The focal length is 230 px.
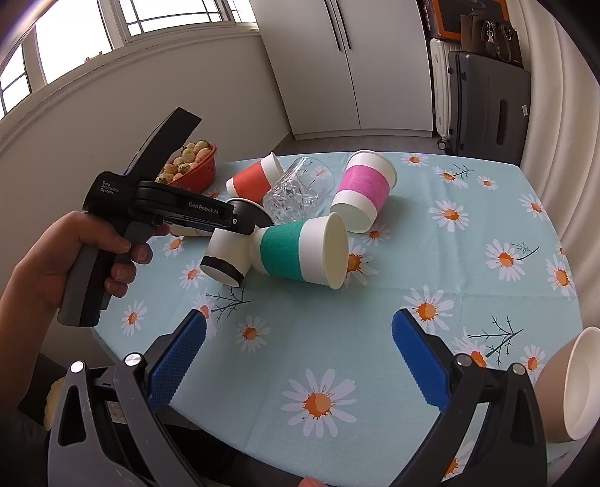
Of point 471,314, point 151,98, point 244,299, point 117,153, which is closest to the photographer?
point 471,314

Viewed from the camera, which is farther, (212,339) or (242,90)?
(242,90)

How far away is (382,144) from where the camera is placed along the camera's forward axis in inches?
50.18

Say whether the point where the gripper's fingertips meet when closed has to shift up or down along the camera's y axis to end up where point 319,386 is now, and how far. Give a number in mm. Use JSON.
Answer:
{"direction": "down", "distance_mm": 85}

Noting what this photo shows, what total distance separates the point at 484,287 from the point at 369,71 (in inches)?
56.10

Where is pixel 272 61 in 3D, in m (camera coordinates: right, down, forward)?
(-0.161, -1.245, 1.147)

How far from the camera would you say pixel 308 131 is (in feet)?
5.01

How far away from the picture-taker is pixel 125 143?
554 mm

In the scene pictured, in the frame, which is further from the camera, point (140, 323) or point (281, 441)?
point (140, 323)

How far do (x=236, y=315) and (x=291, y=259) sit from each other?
9.9 cm

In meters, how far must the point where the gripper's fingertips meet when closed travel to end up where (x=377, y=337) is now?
0.11

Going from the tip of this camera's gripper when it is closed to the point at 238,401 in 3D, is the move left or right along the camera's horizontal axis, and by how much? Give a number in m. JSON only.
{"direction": "left", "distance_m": 0.058}

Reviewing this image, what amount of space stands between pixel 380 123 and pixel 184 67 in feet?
3.97

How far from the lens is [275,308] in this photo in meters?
0.24

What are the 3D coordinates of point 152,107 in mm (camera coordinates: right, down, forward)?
(-538, -529, 611)

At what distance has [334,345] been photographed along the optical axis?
20.0cm

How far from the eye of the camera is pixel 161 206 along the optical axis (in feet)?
0.49

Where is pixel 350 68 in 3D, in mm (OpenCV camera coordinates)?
(326, -1103, 1061)

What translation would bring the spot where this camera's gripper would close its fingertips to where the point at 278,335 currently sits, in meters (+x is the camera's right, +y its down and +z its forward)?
(-0.020, 0.051, 0.093)

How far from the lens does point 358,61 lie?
3.305ft

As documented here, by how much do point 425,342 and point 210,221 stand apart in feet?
0.57

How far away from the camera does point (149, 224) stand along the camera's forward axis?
0.18 metres

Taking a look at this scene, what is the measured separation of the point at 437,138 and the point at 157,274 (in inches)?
64.61

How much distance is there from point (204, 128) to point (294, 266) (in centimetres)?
96.5

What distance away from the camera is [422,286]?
8.34 inches

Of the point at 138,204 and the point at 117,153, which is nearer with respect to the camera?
the point at 138,204

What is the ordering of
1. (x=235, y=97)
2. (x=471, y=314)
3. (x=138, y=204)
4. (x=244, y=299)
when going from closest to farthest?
1. (x=138, y=204)
2. (x=471, y=314)
3. (x=244, y=299)
4. (x=235, y=97)
